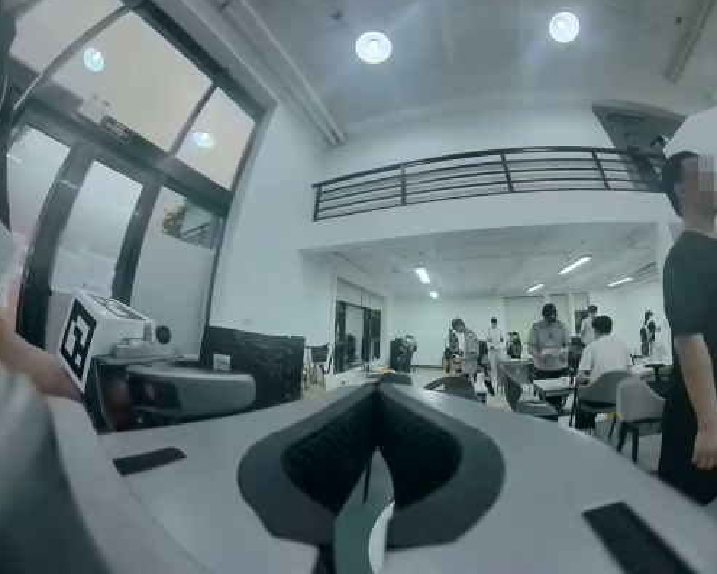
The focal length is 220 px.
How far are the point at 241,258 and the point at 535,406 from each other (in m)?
3.79

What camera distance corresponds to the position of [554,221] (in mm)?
2162

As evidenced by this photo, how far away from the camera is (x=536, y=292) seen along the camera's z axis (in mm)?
6403

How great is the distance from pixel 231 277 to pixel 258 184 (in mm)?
1433

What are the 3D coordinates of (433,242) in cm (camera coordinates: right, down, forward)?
(135.7, -79.4, 375.3)

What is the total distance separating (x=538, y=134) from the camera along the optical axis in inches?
103.09

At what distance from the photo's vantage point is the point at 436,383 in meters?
2.36

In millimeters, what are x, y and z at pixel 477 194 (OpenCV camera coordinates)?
(1756, -1361, 2815)

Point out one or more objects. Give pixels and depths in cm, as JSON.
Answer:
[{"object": "mezzanine railing", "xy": [488, 174], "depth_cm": 280.2}]

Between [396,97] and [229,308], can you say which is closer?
[229,308]

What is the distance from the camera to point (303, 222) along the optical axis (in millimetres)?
3839

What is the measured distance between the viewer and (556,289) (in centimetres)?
632.5

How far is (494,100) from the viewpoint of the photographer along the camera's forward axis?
289.5 cm

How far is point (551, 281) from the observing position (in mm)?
5586

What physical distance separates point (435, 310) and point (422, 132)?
18.353 feet

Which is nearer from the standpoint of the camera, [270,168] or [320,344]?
[270,168]

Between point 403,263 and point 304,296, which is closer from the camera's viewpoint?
point 304,296

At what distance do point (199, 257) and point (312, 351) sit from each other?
1958 mm
